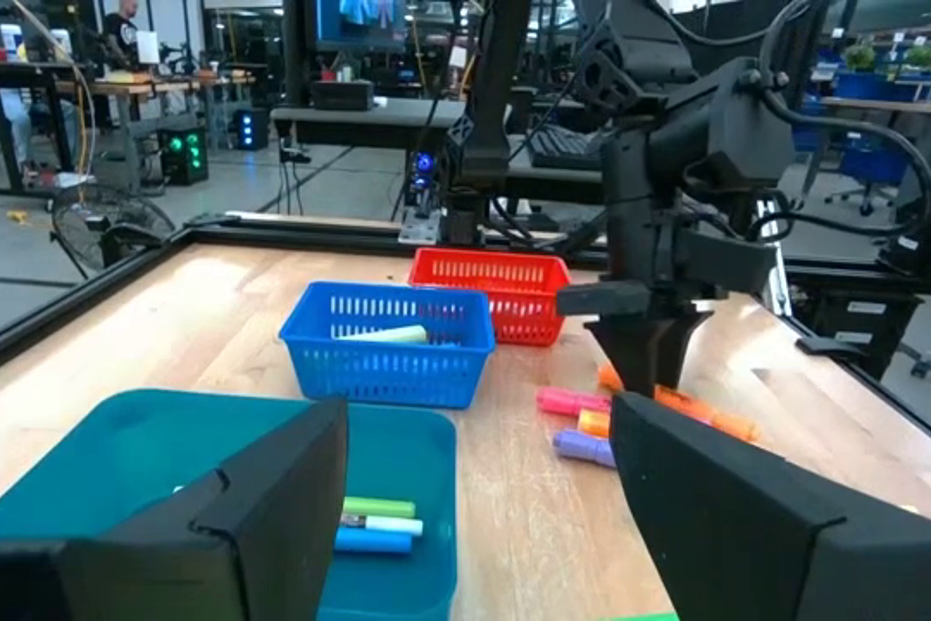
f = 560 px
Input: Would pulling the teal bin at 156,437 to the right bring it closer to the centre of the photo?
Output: Yes
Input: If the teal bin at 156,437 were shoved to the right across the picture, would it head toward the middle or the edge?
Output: The middle
